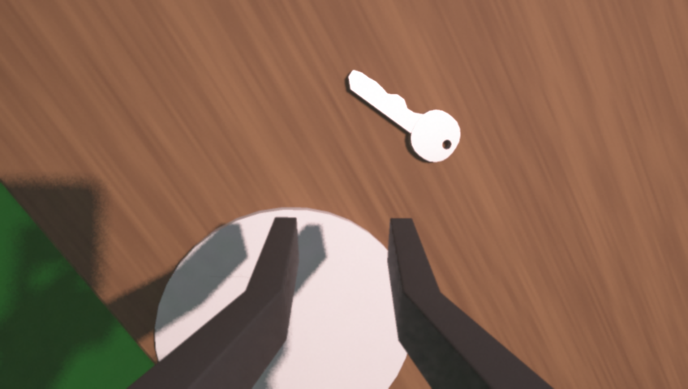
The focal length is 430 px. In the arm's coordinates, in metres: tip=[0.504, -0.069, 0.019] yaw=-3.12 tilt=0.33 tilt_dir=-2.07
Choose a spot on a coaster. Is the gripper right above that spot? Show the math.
Coaster: at (324, 305)
Going straight down, the gripper lands at: (323, 202)
Error right in the image ≈ 0.000 m
Error up in the image ≈ -0.041 m
Image right, in the arm's axes = (cos(yaw), sin(yaw)) = (cos(-3.12), sin(-3.12)) = (-1.000, -0.022)
Image up, in the arm's axes = (-sin(yaw), cos(yaw)) = (0.022, -1.000)
Move = error right * image right + error up * image up = 0.000 * (-1.000, -0.022) + (-0.041) * (0.022, -1.000) = (-0.001, 0.041) m
New position = tip + move = (0.504, -0.069) + (-0.001, 0.041) = (0.503, -0.028) m
Distance to move = sqrt((-0.001)^2 + 0.041^2) = 0.041 m
Lined up (within 0.02 m)? 0.041 >= 0.02, so no
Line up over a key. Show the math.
Key: at (418, 126)
Going straight down, the gripper lands at: (323, 202)
Error right in the image ≈ 0.036 m
Error up in the image ≈ 0.029 m
Image right, in the arm's axes = (cos(yaw), sin(yaw)) = (cos(-3.12), sin(-3.12)) = (-1.000, -0.022)
Image up, in the arm's axes = (-sin(yaw), cos(yaw)) = (0.022, -1.000)
Move = error right * image right + error up * image up = 0.036 * (-1.000, -0.022) + 0.029 * (0.022, -1.000) = (-0.035, -0.030) m
New position = tip + move = (0.504, -0.069) + (-0.035, -0.030) = (0.469, -0.099) m
Distance to move = sqrt((-0.035)^2 + (-0.030)^2) = 0.046 m
Lined up before the move (within 0.02 m)? 0.046 >= 0.02, so no
